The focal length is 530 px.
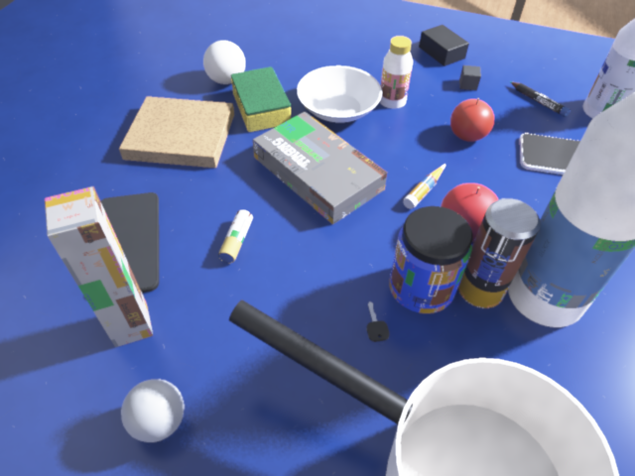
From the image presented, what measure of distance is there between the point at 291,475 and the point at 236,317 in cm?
16.2

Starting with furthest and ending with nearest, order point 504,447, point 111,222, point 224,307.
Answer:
point 111,222
point 224,307
point 504,447

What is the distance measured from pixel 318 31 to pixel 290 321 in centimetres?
61.6

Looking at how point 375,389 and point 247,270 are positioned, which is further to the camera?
point 247,270

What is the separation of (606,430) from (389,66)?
548mm

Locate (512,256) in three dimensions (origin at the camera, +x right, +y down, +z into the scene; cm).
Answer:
(19.4, 1.8, 52.6)

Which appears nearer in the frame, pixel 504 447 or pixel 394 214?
pixel 504 447

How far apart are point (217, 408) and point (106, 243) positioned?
201 millimetres

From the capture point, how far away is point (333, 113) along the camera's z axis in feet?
2.696

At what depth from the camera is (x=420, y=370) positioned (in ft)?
1.831

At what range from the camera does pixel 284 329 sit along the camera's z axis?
1.495 ft

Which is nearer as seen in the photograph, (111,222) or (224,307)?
(224,307)

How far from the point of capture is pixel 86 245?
17.51 inches

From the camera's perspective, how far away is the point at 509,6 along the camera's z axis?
8.197 feet

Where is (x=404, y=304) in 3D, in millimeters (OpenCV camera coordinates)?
(98, 76, 598)

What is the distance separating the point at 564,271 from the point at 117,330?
0.457 meters

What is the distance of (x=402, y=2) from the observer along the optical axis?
3.452ft

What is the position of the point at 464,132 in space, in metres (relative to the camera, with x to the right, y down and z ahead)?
(0.212, -0.152, 0.760)

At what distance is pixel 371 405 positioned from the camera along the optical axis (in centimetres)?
44.0

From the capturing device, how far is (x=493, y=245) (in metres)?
0.524

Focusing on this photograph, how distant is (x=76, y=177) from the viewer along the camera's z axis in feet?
2.406

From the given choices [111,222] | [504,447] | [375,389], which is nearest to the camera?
[375,389]

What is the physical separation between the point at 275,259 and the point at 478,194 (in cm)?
25.6
